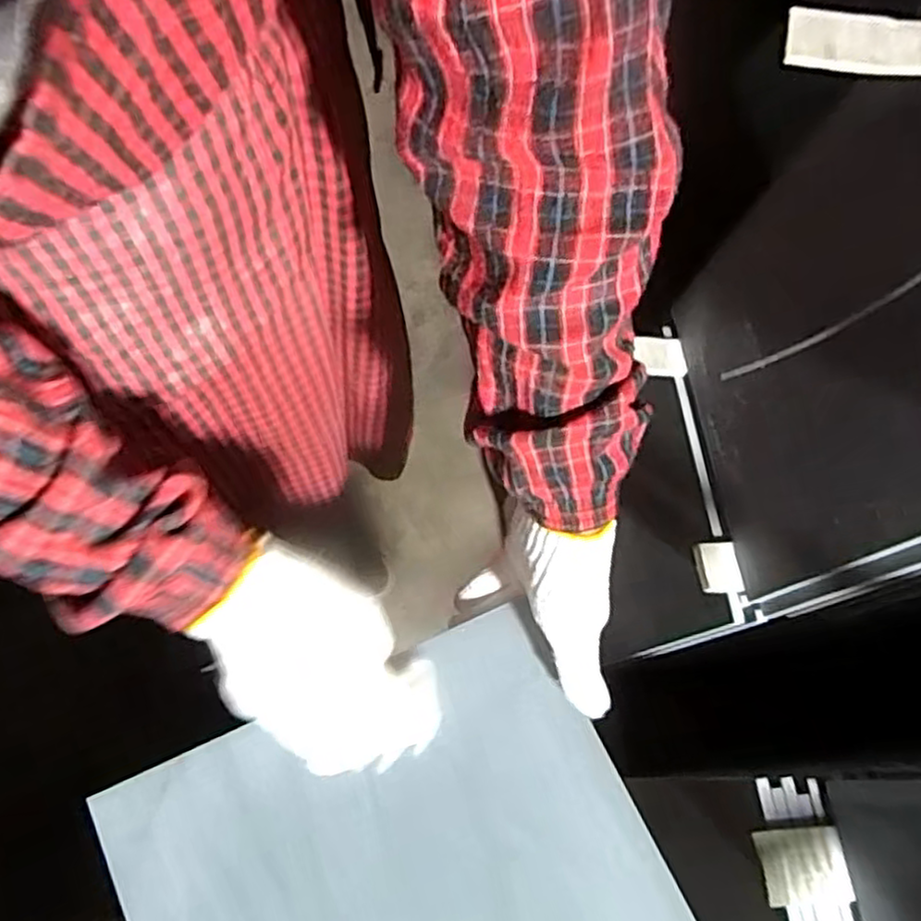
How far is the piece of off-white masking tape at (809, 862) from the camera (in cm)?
56.5
